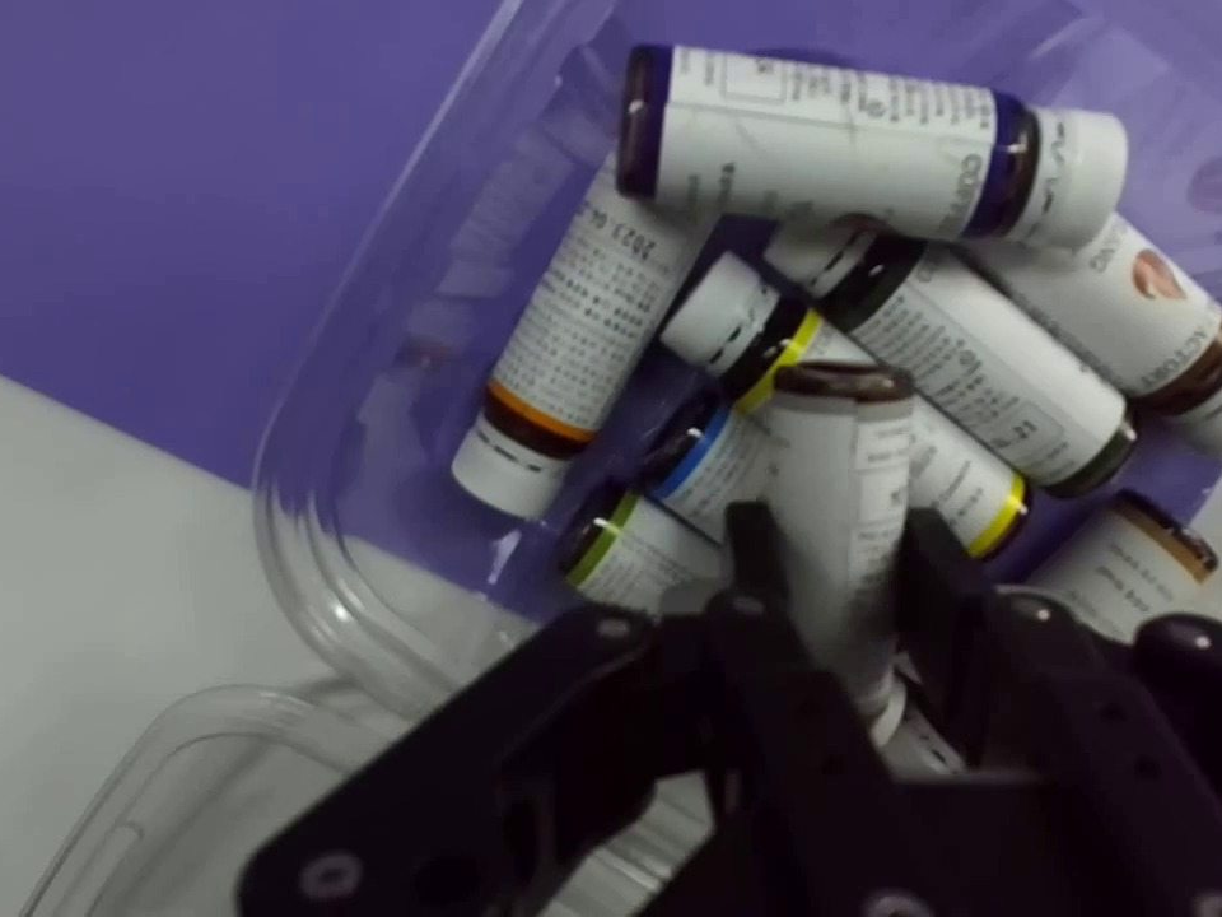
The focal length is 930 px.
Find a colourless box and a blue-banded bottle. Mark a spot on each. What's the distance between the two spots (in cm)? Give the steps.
Colourless box: pixel (289, 547), depth: about 20.7 cm
Blue-banded bottle: pixel (857, 147), depth: about 14.1 cm
Gap across the image: about 13.1 cm
Depth gap = 20.7 - 14.1 = 6.6 cm
Straight-line distance = sqrt(gap across the image^2 + depth gap^2) = sqrt(13.1^2 + 6.6^2) = 14.7 cm
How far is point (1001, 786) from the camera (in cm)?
9.6
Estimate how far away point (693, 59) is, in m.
0.142
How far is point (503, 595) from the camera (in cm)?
21.0
